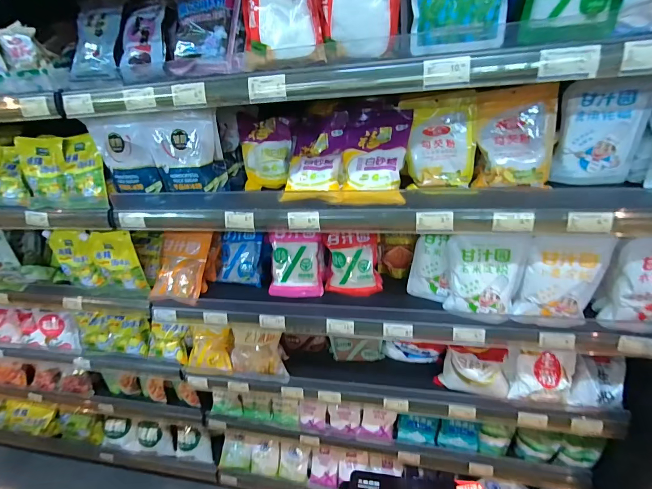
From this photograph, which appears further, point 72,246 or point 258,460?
point 258,460

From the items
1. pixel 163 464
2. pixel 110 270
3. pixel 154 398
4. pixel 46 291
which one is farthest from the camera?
pixel 163 464

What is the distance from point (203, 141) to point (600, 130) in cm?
76.8

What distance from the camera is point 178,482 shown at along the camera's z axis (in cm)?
156.4

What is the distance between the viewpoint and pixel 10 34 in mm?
647

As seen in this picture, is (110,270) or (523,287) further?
(110,270)

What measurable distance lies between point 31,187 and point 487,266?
1118mm

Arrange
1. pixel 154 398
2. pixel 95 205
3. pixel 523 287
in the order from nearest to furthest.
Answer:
pixel 523 287, pixel 95 205, pixel 154 398

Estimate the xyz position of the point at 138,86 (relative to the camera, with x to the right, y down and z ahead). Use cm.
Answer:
(-34.8, -29.3, 61.5)

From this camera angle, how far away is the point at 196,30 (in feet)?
1.898

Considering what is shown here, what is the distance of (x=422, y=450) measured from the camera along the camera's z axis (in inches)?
43.63

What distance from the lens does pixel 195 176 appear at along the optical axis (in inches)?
27.70

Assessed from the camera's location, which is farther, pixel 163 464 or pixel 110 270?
pixel 163 464

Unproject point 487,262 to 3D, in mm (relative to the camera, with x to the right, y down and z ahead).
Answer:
(337, 38, 693)

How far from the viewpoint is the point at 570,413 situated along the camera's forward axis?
85.9cm

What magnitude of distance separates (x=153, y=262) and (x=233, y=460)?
86.8 centimetres

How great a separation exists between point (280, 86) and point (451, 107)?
348 mm

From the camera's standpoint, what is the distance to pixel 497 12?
0.476 metres

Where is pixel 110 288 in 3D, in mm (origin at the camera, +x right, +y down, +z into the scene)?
(-648, 133, 997)

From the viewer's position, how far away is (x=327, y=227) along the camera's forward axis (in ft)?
2.863

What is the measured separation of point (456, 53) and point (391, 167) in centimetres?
21.5

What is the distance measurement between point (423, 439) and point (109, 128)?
1.236m

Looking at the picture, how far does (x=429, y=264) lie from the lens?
2.597 ft
